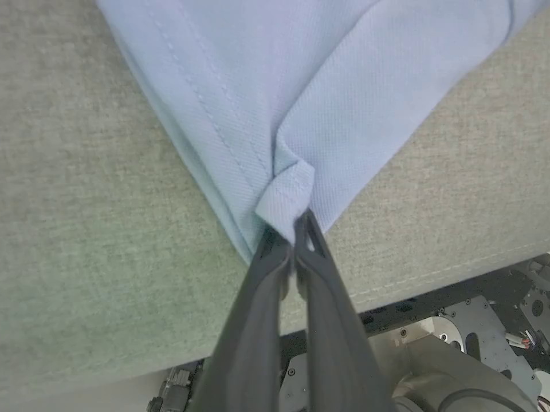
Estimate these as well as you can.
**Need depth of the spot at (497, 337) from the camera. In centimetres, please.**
37.5 centimeters.

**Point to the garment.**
(285, 198)

